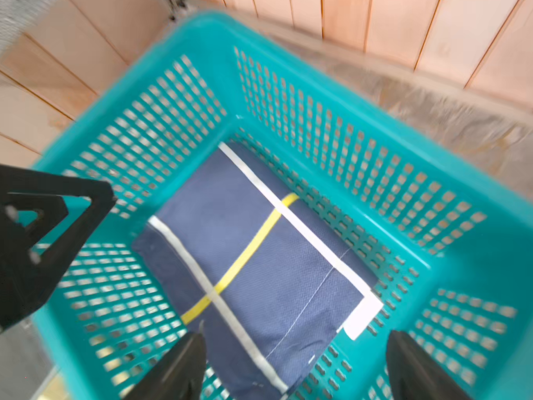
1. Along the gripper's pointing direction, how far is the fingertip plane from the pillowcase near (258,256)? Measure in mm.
145 millimetres.
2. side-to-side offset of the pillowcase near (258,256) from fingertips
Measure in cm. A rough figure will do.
5 centimetres to the left.
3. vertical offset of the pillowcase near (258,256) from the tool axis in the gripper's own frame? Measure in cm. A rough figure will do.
8 centimetres down.
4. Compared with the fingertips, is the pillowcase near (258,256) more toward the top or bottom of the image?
Top.
